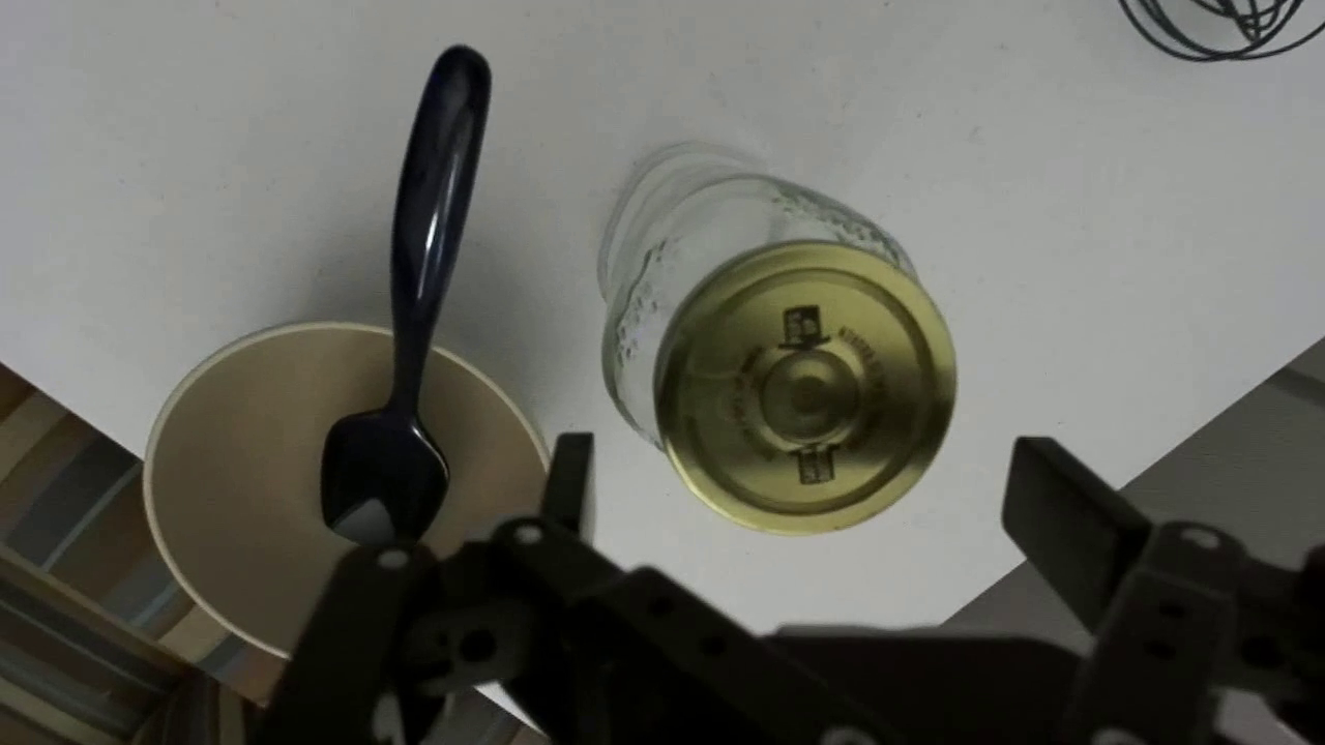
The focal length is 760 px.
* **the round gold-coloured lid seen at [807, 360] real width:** 6.4 centimetres
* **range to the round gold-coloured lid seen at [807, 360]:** 16.0 centimetres
